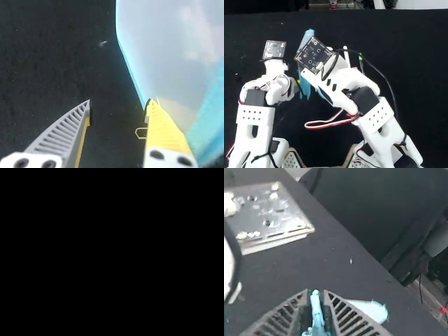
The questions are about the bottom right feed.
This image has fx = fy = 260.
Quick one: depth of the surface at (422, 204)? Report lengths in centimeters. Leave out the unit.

56.4

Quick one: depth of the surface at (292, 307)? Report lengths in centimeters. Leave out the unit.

11.4

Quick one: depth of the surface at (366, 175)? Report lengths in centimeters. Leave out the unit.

61.2

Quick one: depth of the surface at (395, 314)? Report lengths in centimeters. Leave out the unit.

43.9

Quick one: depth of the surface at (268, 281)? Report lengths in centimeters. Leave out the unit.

39.4

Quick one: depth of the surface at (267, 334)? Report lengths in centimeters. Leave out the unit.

9.5

